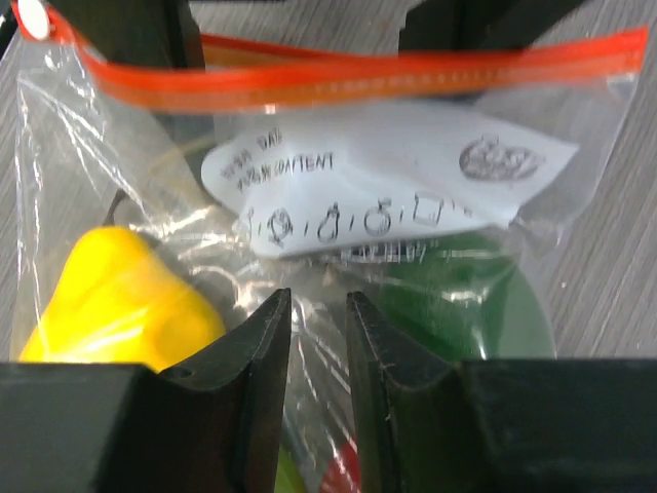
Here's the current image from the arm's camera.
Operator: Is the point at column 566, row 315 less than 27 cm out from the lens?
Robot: Yes
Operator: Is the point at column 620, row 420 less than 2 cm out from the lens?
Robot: No
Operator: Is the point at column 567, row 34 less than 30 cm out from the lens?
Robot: Yes
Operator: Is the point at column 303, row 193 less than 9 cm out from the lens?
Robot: No
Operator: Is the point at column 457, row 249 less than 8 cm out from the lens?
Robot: No
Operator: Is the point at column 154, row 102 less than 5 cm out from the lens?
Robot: No
